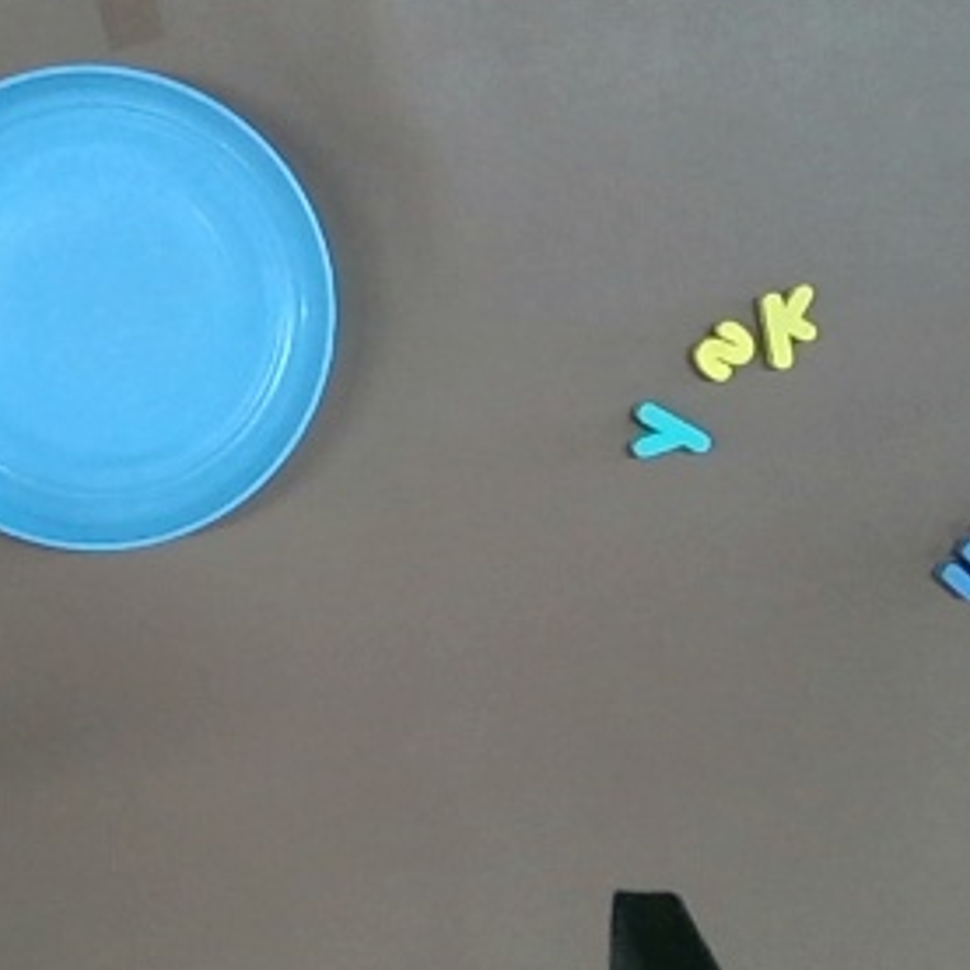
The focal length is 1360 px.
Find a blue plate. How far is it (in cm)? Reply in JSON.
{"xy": [92, 299], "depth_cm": 57.1}
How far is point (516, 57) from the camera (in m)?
0.565
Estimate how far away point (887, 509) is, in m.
0.598
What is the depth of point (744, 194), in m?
0.575
